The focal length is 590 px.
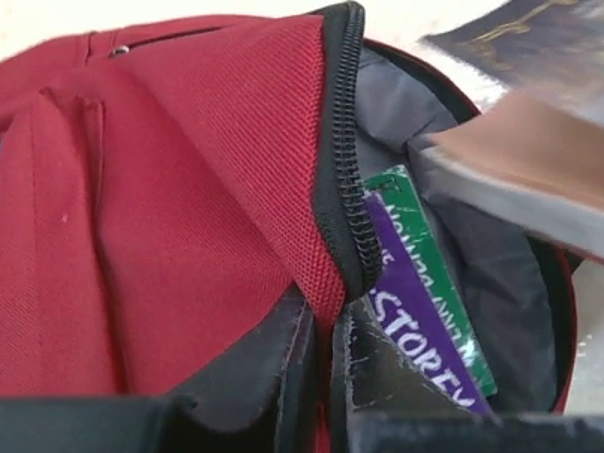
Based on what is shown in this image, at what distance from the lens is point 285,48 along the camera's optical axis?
0.15 meters

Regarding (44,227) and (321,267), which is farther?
(44,227)

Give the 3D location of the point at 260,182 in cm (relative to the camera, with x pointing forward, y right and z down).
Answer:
(14.0, -1.0, -1.1)

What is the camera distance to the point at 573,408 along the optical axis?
0.32 metres

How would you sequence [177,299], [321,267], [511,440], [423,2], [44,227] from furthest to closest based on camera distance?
[423,2] → [44,227] → [177,299] → [321,267] → [511,440]

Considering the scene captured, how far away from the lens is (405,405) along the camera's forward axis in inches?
2.91

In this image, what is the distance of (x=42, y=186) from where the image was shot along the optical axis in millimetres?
281

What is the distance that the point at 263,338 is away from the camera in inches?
4.05

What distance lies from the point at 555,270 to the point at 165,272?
0.18 m

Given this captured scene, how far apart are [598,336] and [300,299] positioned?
26.5 cm

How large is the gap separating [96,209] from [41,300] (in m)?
0.04

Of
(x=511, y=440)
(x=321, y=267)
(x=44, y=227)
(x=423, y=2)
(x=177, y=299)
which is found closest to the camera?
(x=511, y=440)

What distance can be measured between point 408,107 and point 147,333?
0.560ft

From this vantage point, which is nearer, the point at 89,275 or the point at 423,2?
the point at 89,275

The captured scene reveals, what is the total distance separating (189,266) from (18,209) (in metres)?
0.11

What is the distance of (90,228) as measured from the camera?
265 mm

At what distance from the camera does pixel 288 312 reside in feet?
0.38

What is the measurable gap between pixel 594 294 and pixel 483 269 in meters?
0.09

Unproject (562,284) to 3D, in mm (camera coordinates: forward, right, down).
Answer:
(278, 129, 29)

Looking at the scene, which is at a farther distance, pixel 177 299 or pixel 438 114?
pixel 438 114

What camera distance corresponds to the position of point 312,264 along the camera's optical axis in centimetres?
12.3

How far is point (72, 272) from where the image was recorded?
26.1cm

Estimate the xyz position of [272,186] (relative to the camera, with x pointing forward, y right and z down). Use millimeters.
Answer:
(136, -7, -9)
